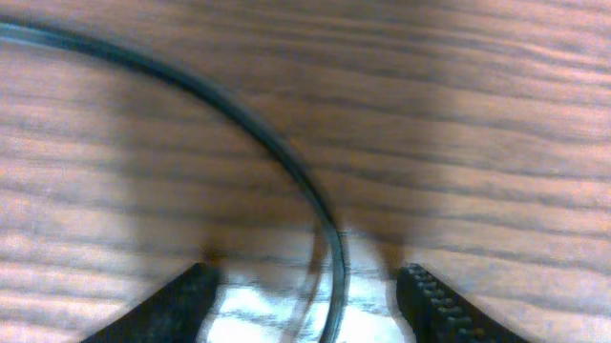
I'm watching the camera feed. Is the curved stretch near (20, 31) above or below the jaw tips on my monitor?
The curved stretch near (20, 31) appears above the jaw tips in the shot.
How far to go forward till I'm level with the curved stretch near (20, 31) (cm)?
Close to 1.8 cm.
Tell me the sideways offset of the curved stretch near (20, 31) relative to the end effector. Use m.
My estimate is 0.074 m to the left.
